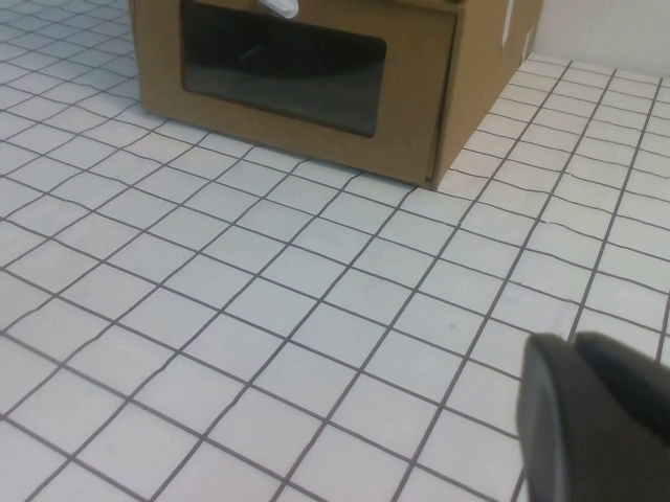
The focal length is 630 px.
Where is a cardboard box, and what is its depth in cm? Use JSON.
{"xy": [403, 101], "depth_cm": 46.6}
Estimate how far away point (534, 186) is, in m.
0.506
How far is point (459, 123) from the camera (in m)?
0.501
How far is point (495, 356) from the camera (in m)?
0.363
